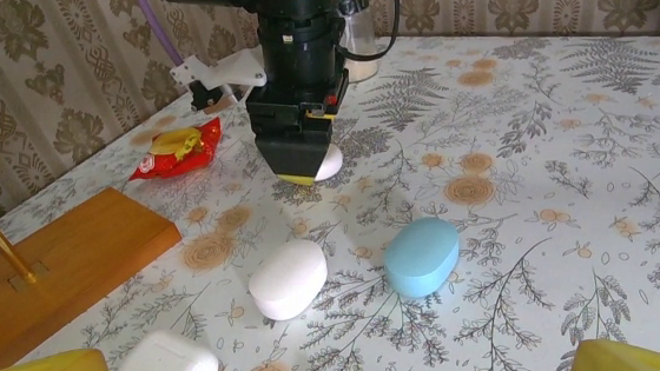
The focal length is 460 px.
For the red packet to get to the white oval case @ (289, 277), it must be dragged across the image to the right.
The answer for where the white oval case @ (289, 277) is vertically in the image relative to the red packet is down.
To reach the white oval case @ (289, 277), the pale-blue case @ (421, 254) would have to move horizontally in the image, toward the left.
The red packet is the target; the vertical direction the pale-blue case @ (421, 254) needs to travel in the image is up.
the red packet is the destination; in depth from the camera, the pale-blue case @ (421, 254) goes farther
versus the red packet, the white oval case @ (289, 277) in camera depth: closer
